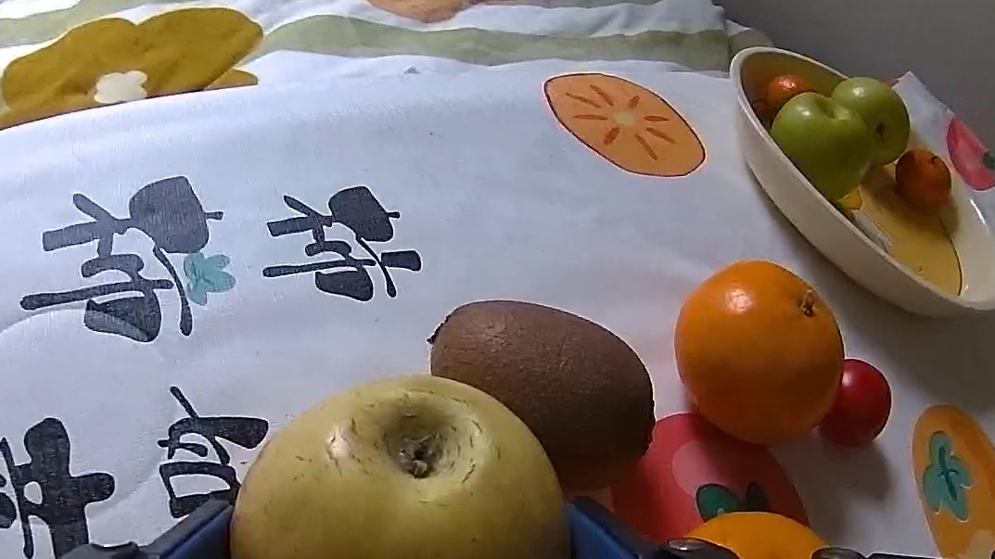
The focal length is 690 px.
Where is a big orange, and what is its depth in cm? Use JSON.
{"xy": [760, 349], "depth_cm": 18.5}
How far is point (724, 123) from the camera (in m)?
0.333
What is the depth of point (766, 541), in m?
0.149
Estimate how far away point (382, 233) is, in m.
0.237
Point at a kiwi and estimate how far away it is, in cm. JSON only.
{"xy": [542, 387], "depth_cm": 17.3}
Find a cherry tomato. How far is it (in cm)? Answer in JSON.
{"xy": [858, 402], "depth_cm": 20.7}
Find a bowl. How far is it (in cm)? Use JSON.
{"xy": [811, 234], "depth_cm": 27.0}
